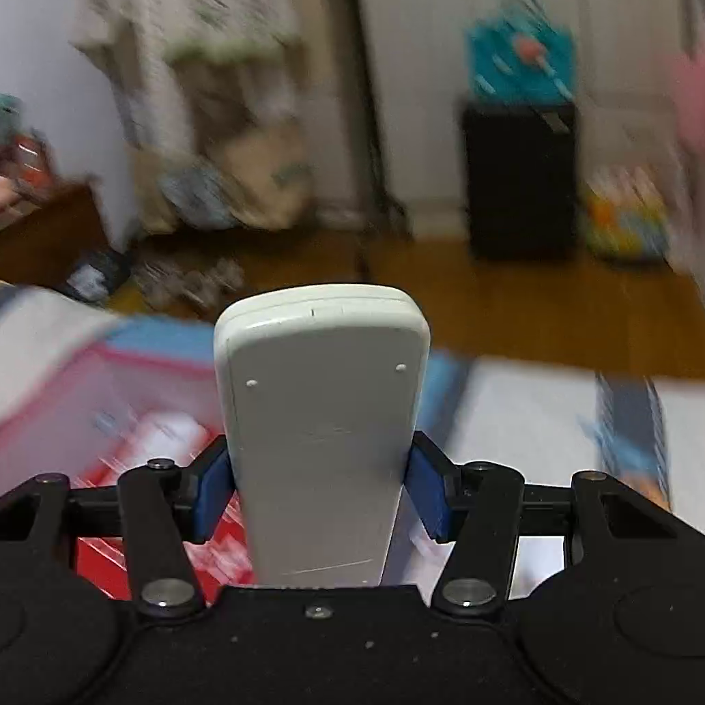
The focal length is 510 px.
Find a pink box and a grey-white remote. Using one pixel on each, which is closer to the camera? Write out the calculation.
Pink box: pixel (50, 404), depth ≈ 40.7 cm
Grey-white remote: pixel (323, 431), depth ≈ 11.3 cm
Comparison: 11.3 < 40.7
Answer: grey-white remote
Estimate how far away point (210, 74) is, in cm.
162.3
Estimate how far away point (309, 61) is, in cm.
155.7
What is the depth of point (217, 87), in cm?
165.0
